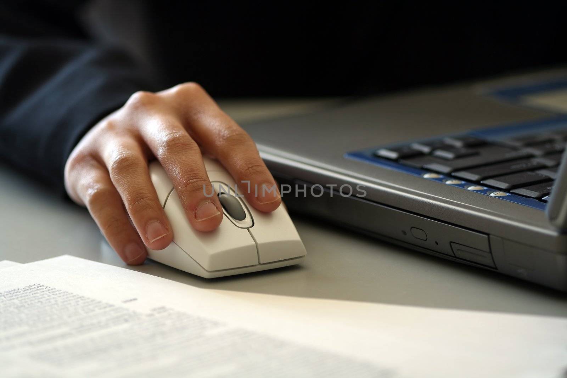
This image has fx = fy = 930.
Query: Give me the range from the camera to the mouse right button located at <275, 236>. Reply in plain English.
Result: 0.461 meters or so.
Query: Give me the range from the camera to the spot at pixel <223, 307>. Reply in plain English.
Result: 0.423 meters or so.
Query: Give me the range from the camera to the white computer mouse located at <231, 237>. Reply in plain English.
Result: 0.454 meters or so.
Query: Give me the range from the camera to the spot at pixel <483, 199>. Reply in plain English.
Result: 0.448 meters or so.
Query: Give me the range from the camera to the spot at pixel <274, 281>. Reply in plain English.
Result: 0.455 meters or so.
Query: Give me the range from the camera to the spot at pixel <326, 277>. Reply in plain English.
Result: 0.458 meters or so.
